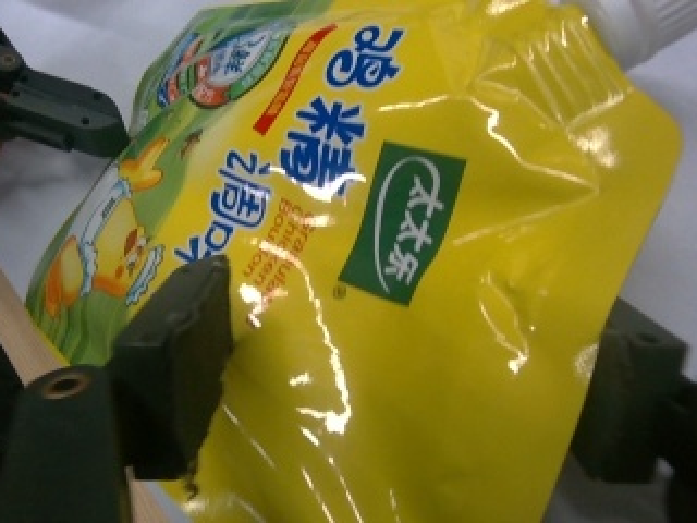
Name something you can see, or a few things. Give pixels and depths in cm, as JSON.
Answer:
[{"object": "pouch", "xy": [393, 219], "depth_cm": 10.7}, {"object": "white cap", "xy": [647, 22], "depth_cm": 10.0}]

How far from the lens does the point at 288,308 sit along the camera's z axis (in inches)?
4.34

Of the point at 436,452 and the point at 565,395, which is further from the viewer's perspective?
the point at 436,452

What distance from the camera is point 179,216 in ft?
0.42

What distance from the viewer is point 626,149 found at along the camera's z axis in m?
0.10

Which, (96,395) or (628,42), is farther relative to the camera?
(628,42)

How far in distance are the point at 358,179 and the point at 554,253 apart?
0.04 meters

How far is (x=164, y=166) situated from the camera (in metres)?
0.14

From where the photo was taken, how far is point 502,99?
10.1cm

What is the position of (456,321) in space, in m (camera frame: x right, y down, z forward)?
(0.022, 0.012, 0.097)

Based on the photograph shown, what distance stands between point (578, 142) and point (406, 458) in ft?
0.24

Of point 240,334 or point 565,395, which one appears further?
point 240,334

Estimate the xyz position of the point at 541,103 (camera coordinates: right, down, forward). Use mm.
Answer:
(40, -33, 101)

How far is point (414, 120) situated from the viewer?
107mm

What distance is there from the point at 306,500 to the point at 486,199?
75 millimetres

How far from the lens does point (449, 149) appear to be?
0.10m

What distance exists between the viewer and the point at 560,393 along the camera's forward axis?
73 mm
